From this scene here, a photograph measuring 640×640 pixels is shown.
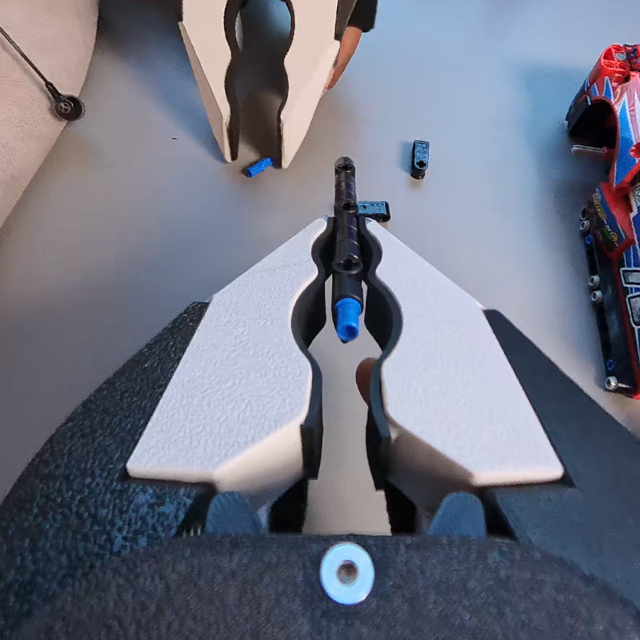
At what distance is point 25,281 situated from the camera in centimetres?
19.8

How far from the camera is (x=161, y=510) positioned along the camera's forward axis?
65 millimetres

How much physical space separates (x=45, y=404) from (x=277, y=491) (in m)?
0.137

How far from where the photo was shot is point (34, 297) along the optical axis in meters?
0.196

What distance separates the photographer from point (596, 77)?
0.213 m

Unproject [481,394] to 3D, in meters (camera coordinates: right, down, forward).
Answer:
(0.028, 0.012, 0.076)

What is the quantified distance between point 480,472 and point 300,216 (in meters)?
0.169

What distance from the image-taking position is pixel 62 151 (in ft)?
0.742

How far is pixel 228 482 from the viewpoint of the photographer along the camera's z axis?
0.224 feet

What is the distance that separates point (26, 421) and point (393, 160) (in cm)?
19.8

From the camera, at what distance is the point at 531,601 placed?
1.98 inches

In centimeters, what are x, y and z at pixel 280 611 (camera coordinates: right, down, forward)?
(-0.4, 3.0, 5.2)

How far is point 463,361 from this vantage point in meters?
0.082

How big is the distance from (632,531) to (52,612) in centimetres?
6.8

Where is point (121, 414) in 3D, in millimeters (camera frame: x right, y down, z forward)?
(-31, 14, 77)

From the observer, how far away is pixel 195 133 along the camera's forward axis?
233 millimetres

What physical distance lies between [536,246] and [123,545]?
0.209m
